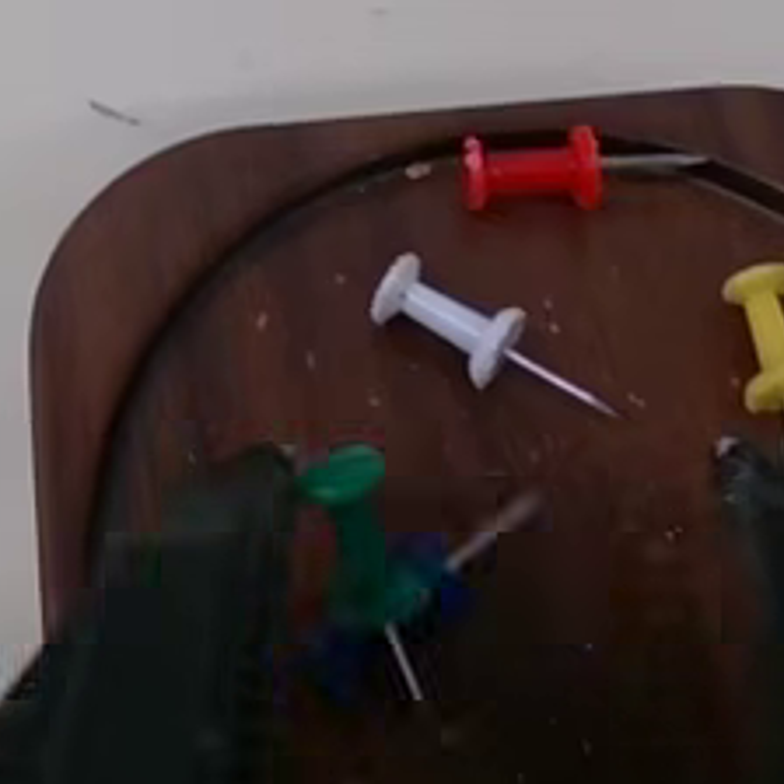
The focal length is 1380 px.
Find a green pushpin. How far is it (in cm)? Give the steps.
Location: (379, 593)
Edges: (330, 452), (411, 694)
Size in the image = √((411 − 330)² + (694 − 452)²) = 255 px
Physical size ≈ 2.3 cm
Depth = focal length × physical size ÷ size in the image = 1380 × 2.3 ÷ 255 = 12.4 cm
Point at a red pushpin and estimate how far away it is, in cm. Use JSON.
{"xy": [512, 173], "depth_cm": 14.0}
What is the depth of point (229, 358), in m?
0.131
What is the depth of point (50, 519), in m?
0.123
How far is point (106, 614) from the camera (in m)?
0.074
